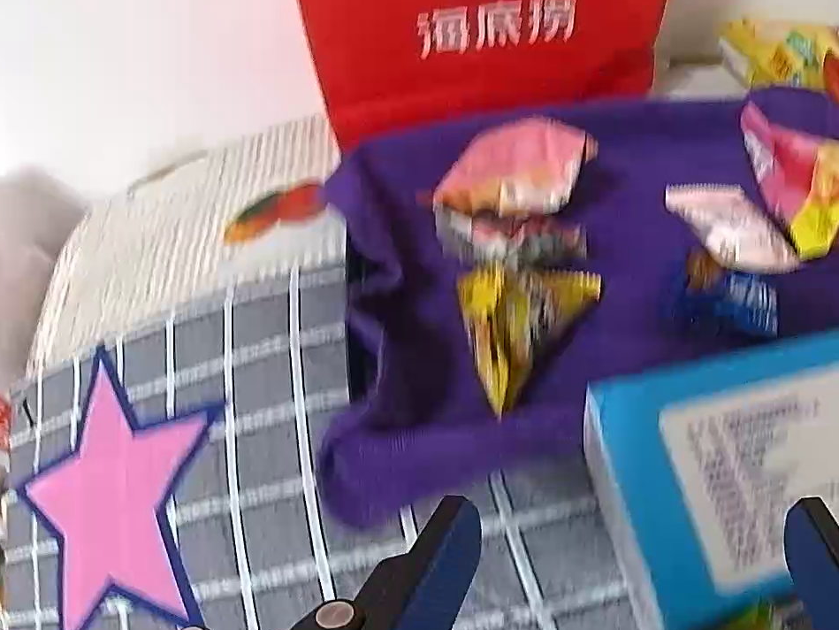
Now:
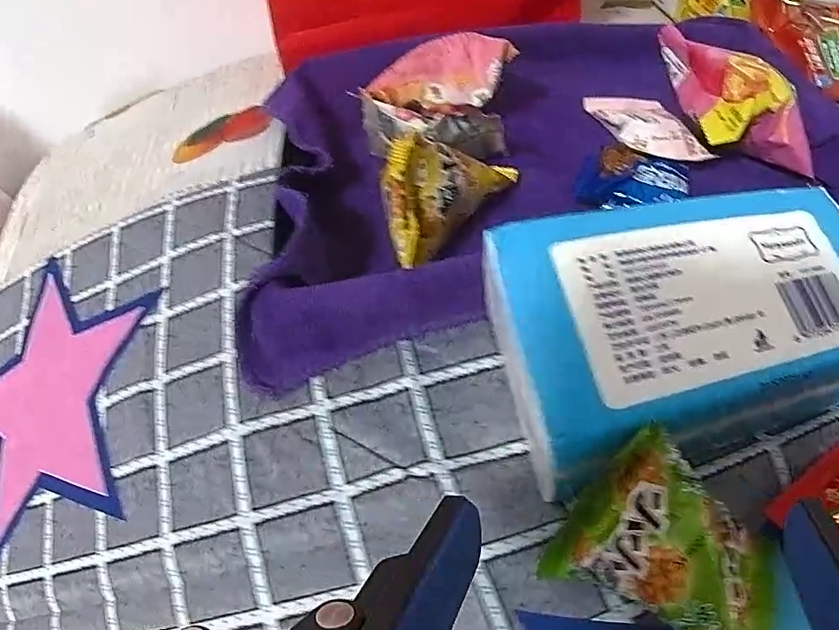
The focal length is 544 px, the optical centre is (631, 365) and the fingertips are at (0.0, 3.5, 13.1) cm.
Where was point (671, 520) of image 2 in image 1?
out of view
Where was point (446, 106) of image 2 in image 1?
[523, 211]
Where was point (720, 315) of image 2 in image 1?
[824, 479]
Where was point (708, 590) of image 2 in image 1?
out of view
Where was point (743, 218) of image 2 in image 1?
out of view
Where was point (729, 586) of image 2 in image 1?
out of view
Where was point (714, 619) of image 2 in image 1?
out of view
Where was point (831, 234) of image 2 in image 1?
out of view
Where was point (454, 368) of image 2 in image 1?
[549, 508]
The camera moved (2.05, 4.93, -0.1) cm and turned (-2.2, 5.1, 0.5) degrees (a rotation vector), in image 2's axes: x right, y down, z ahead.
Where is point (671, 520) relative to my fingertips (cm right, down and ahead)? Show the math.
In image 1: out of view, so can't triangulate
Estimated depth ≈ 15.5 cm
Right of the camera = (x − centre x) × depth ÷ focal length = (671 − 631) × 15.5 ÷ 544 = 1.1 cm
Down from the camera = (y − centre y) × depth ÷ focal length = (520 − 365) × 15.5 ÷ 544 = 4.4 cm
From the fingertips = (right, down, depth) − fingertips = (1.1, 4.4, 15.5) − (0.0, 3.5, 13.1) = (1.1, 0.9, 2.4) cm
If I closed now, would that point be between the fingertips? no
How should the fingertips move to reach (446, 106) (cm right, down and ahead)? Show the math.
In image 1: (523, 211)
Lens distortion: too large to triangulate
Estimated depth ≈ 25.3 cm
Right of the camera ≈ -9.8 cm
Down from the camera ≈ -13.7 cm
From the fingertips = (right, down, depth) − fingertips = (-9.8, -13.7, 25.3) − (0.0, 3.5, 13.1) = (-9.8, -17.2, 12.2) cm
If I closed now, would that point be between the fingertips? no
